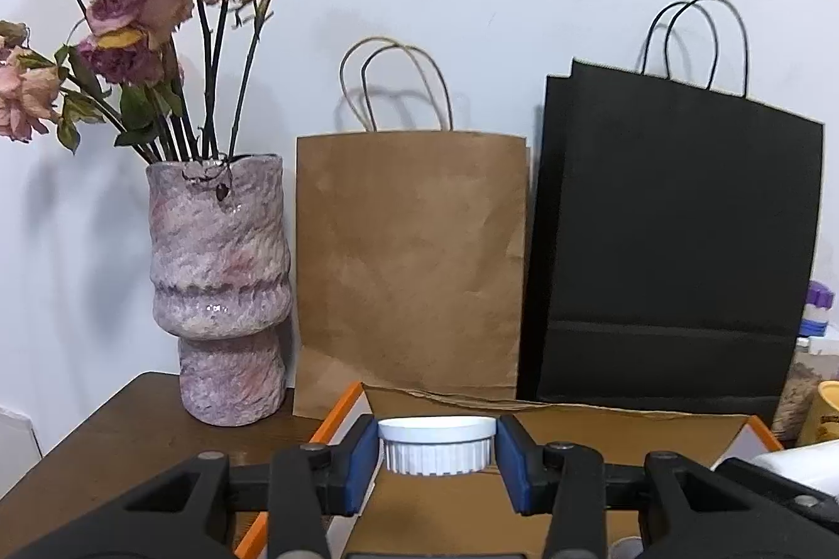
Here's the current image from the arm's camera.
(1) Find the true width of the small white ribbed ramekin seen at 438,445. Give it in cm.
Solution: 1.7 centimeters
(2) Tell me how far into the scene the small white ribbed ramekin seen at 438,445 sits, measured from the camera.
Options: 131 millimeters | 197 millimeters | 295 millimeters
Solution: 131 millimeters
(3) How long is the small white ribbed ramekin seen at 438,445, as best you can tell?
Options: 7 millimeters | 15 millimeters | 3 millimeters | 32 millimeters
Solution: 32 millimeters
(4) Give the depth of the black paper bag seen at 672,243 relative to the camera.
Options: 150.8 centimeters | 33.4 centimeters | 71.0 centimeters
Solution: 33.4 centimeters
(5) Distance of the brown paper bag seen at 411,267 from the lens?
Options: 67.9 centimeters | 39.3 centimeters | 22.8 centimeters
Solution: 39.3 centimeters
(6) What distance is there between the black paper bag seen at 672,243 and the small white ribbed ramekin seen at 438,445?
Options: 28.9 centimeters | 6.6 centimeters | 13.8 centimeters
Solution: 28.9 centimeters
